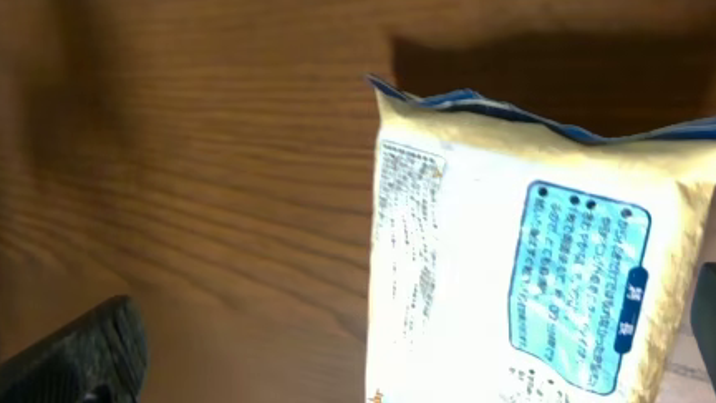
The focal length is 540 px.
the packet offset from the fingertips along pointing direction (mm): 56
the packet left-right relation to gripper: right
